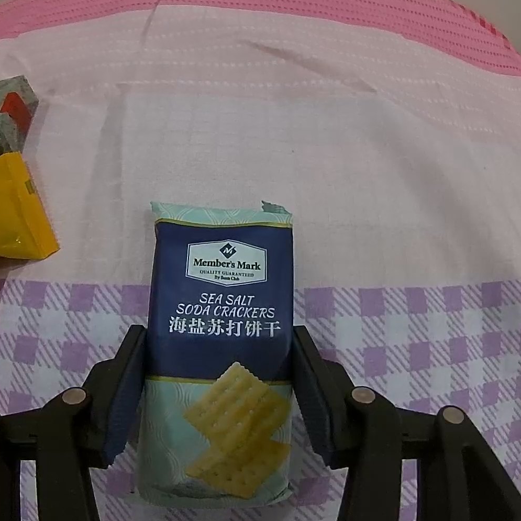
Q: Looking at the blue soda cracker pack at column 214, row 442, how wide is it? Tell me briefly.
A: It's about 4.8 centimetres across.
